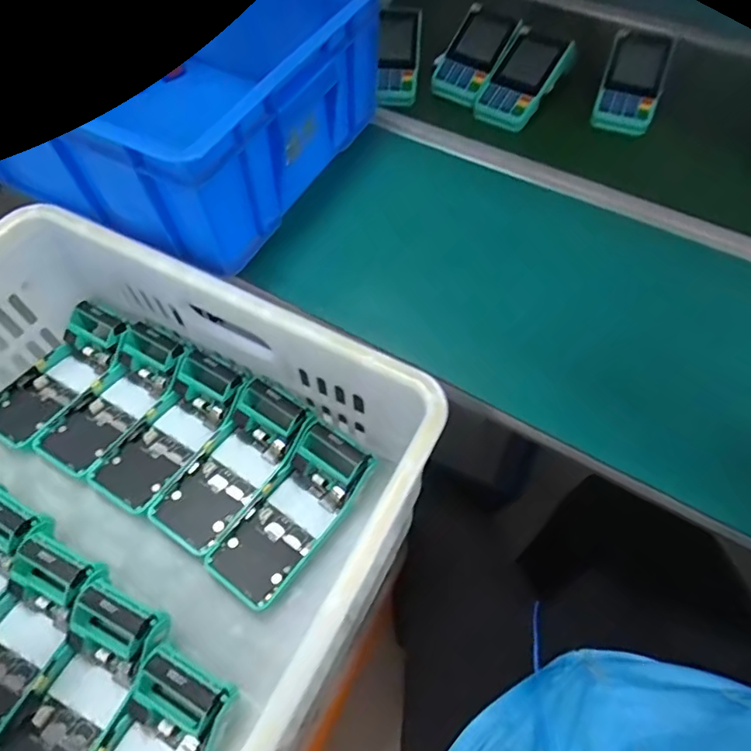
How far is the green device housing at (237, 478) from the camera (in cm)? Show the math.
Opposite edges: (287, 396), (177, 541)
Physical size ≈ 17.5 cm
Size in pixels = √((287 - 177)² + (541 - 396)²) = 182 px
Focal length ≈ 510 px
Distance from the camera = focal length × physical size / size in pixels = 510 × 17.5 / 182 = 49.0 cm
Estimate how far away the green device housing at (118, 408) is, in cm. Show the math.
Opposite edges: (168, 332), (62, 468)
Physical size ≈ 17.9 cm
Size in pixels = √((168 - 62)² + (468 - 332)²) = 172 px
Distance from the camera = focal length × physical size / size in pixels = 510 × 17.9 / 172 = 53.1 cm
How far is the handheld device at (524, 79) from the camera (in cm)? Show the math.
Opposite edges: (554, 38), (496, 126)
Physical size ≈ 13.1 cm
Size in pixels = √((554 - 496)² + (126 - 38)²) = 105 px
Distance from the camera = focal length × physical size / size in pixels = 510 × 13.1 / 105 = 63.6 cm
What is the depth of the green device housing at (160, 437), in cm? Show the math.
Opposite edges: (226, 363), (117, 501)
Physical size ≈ 17.7 cm
Size in pixels = √((226 - 117)² + (501 - 363)²) = 176 px
Distance from the camera = focal length × physical size / size in pixels = 510 × 17.7 / 176 = 51.3 cm
